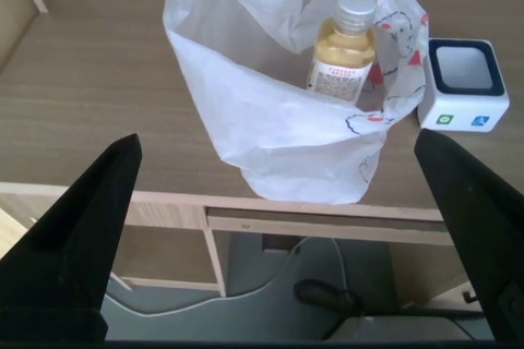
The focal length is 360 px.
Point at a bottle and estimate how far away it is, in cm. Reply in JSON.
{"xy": [344, 49], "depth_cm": 35.5}
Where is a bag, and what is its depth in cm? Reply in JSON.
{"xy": [251, 3], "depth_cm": 48.0}
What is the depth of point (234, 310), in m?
1.010
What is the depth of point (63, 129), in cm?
47.4
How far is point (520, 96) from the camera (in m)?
0.521
